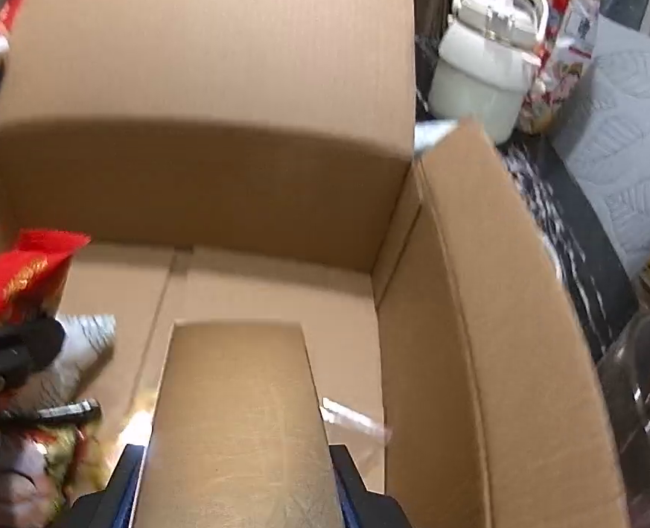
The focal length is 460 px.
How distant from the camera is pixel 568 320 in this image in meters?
0.115

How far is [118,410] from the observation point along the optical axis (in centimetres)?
18.6

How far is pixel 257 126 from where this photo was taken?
0.214 m

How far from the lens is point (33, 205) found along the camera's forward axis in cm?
23.2

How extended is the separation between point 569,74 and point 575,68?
0.015m

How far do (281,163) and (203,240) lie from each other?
0.070 meters

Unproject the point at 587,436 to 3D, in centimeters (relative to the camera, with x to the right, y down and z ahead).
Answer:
(6.7, 3.8, 9.4)

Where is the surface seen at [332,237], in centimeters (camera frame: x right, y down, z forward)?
(0.4, -1.5, 26.0)

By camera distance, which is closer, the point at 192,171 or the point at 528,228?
the point at 528,228

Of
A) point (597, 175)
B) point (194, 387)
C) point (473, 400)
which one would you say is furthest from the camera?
point (597, 175)

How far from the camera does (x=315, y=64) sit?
0.219m

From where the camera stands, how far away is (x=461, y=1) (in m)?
0.391

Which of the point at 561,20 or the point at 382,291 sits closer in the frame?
the point at 382,291

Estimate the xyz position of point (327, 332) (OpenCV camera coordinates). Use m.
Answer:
(0.002, 0.036, 0.243)

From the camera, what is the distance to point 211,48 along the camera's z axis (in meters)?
0.212

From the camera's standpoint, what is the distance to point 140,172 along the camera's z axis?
22.6 centimetres

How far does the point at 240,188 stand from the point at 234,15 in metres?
0.096

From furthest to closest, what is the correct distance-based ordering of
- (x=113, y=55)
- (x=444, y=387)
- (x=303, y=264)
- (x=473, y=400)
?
(x=303, y=264) → (x=113, y=55) → (x=444, y=387) → (x=473, y=400)

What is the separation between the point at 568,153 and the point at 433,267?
50.1 centimetres

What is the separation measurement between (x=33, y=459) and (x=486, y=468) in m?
0.135

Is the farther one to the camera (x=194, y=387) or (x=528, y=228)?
(x=528, y=228)

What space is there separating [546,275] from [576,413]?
1.72 inches

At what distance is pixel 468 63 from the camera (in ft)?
1.305
